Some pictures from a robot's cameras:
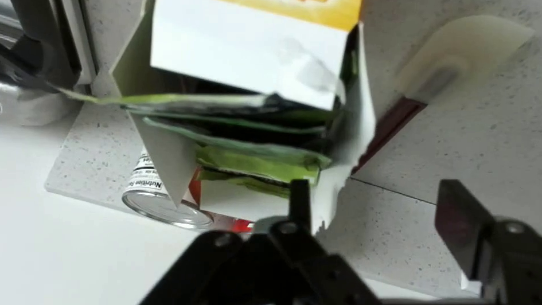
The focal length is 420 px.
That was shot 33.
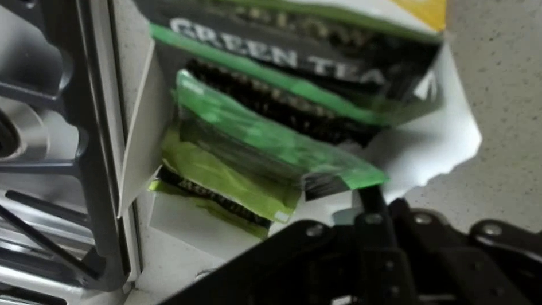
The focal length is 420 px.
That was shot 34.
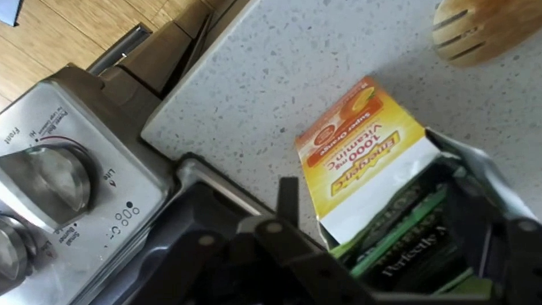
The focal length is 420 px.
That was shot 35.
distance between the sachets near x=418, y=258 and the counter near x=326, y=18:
16 centimetres
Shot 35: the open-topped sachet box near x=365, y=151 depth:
21 centimetres
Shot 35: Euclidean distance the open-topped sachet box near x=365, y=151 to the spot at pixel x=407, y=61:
10 centimetres
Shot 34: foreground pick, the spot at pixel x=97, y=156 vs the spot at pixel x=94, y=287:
the spot at pixel x=97, y=156
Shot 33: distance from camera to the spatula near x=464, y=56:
26 centimetres
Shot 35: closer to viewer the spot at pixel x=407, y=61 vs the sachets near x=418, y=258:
the sachets near x=418, y=258
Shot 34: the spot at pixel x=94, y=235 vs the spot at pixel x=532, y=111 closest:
the spot at pixel x=532, y=111
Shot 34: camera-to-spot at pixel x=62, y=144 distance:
41 centimetres
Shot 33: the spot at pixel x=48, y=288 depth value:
37 centimetres
